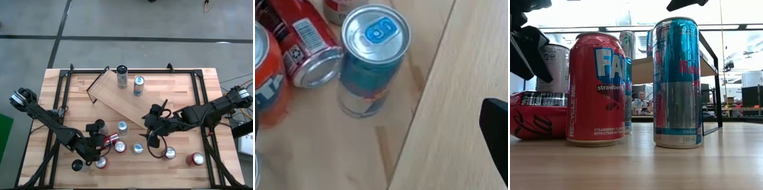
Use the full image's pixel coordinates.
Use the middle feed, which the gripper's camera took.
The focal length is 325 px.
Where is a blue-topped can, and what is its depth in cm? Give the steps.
Position in the image: (372, 58)
Opposite edges: (341, 59), (402, 62)
Apparent size = sqrt((402 - 341)^2 + (62 - 59)^2) = 61 px
Actual size ≈ 4.7 cm
Distance from the camera = focal length * actual size / apparent size = 325 * 4.7 / 61 = 25.0 cm
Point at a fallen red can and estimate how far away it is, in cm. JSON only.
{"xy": [295, 33], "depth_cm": 31.8}
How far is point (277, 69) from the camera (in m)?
0.260
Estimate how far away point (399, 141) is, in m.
0.339
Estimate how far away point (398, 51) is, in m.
0.239
